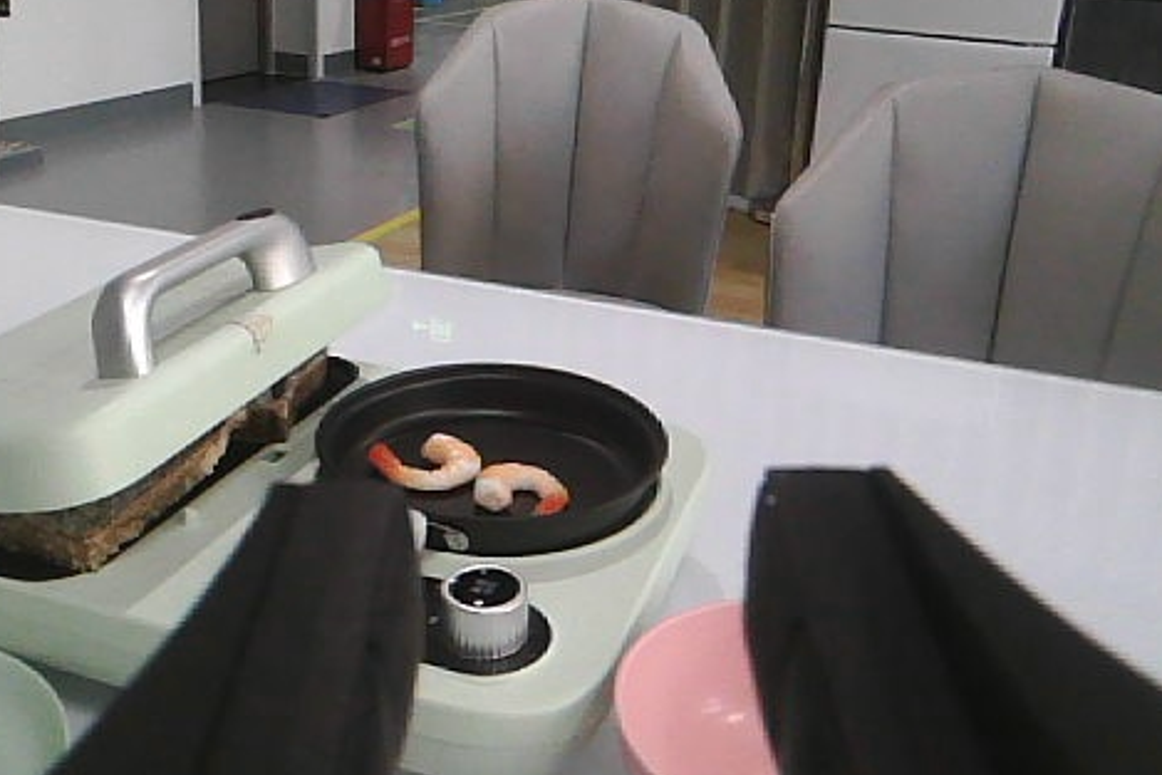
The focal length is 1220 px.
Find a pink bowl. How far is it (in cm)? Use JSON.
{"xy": [697, 753], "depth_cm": 43.4}
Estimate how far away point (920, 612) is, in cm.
9.0
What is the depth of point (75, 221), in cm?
113.1
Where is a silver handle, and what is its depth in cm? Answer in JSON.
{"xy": [268, 241], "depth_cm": 58.3}
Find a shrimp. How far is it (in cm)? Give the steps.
Location: (499, 481)
Endpoints: (474, 485), (566, 491)
Size in pixels = √((566 - 474)² + (491 - 485)²) = 92 px
Real size ≈ 4.2 cm
Depth = focal length · real size / size in pixels = 1220 · 4.2 / 92 = 55.7 cm
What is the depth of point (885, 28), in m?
3.186
